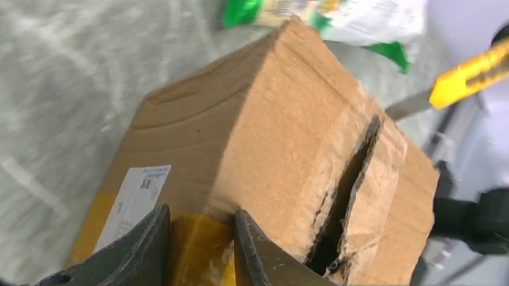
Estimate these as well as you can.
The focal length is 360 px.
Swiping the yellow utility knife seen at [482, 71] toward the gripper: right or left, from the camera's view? Left
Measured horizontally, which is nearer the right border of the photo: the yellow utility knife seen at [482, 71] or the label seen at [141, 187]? The yellow utility knife
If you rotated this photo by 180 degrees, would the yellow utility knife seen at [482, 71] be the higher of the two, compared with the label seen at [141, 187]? No
